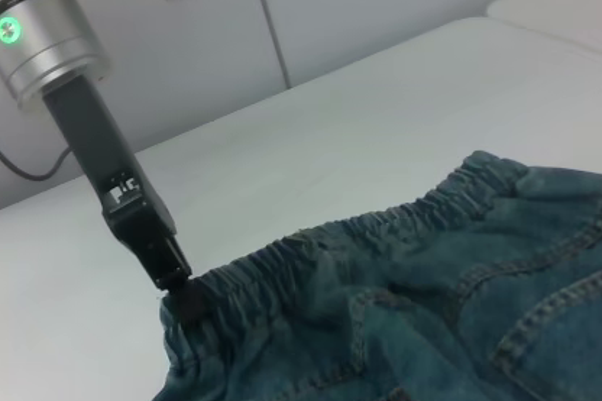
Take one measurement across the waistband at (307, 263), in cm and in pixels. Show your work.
Real size ≈ 23.3 cm
Endpoints: (165, 338), (506, 159)
Size in pixels = √((506 - 165)² + (338 - 159)²) = 385 px
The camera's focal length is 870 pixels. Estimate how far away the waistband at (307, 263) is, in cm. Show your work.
Depth = focal length · real size / size in pixels = 870 · 23.3 / 385 = 52.7 cm
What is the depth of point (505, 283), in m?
0.46
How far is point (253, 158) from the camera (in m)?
0.74
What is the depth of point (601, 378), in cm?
39.1
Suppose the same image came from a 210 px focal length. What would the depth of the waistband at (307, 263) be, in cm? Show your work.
Depth = focal length · real size / size in pixels = 210 · 23.3 / 385 = 12.7 cm
